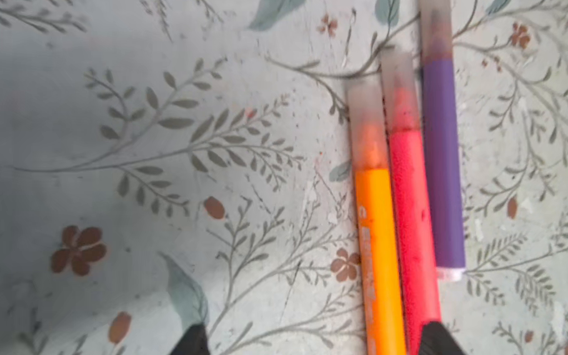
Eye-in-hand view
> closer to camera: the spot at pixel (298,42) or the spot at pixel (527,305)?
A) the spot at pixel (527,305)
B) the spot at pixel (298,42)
B
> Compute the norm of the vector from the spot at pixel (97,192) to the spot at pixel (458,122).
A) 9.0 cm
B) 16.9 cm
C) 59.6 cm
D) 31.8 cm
B
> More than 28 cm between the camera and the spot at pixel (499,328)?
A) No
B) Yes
A
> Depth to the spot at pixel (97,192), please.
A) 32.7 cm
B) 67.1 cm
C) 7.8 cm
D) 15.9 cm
D
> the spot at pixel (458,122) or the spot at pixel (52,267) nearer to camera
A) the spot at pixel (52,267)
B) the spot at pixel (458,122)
A
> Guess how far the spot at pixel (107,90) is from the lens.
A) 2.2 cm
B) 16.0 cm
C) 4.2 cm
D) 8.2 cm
B
